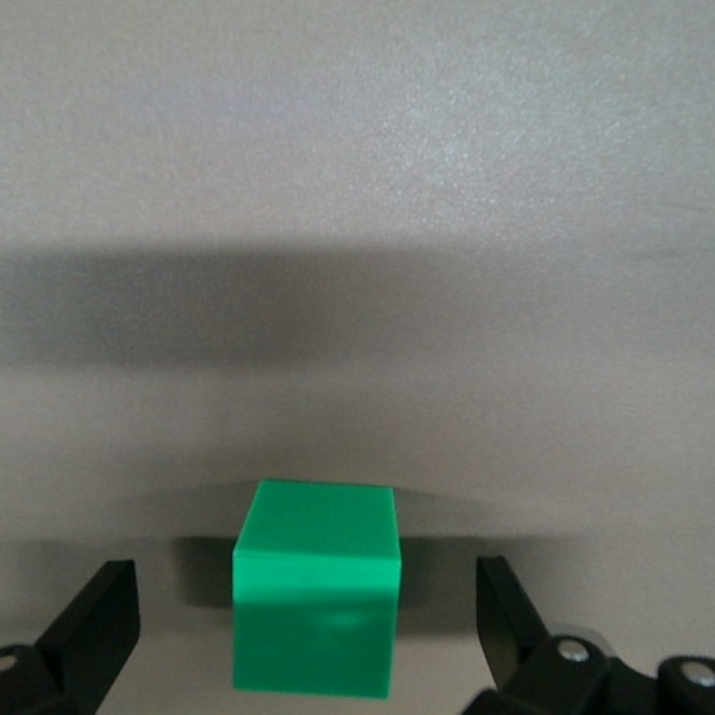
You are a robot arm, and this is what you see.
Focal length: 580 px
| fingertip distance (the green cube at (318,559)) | 4.8 centimetres |
